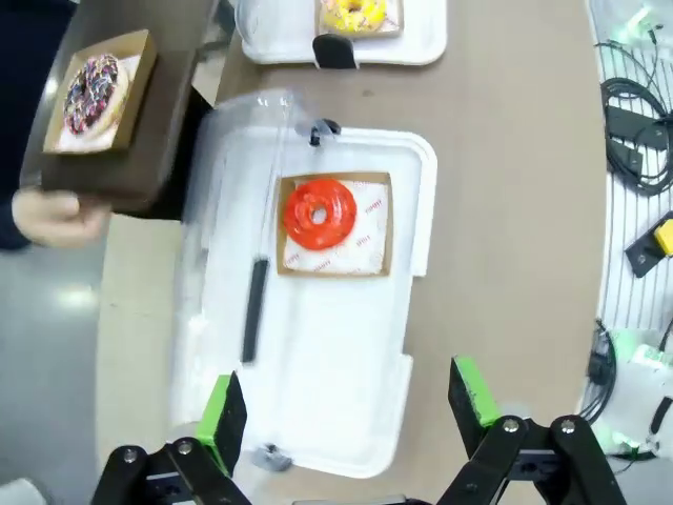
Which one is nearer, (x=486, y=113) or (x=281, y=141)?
(x=281, y=141)

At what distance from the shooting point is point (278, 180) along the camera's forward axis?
324 mm

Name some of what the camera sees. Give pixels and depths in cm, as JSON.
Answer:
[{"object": "red donut", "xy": [319, 213], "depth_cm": 47.6}]

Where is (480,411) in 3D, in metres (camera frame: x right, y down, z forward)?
(0.043, 0.046, 0.102)

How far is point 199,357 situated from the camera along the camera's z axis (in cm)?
33.4

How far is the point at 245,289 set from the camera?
311 mm

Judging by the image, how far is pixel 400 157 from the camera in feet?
1.549

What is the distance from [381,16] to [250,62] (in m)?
0.212

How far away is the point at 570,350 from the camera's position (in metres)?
0.432

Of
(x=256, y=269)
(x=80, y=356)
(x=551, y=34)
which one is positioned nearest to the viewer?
(x=256, y=269)

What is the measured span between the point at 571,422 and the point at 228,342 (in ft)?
0.920

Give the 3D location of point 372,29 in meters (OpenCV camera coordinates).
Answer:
(0.053, -0.322, 0.472)

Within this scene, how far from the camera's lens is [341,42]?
445mm

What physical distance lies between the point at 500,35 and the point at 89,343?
80.91 inches

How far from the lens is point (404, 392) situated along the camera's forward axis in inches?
17.59

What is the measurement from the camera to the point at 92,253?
5.436 feet

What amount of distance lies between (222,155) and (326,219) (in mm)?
165

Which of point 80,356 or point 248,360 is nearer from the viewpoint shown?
point 248,360
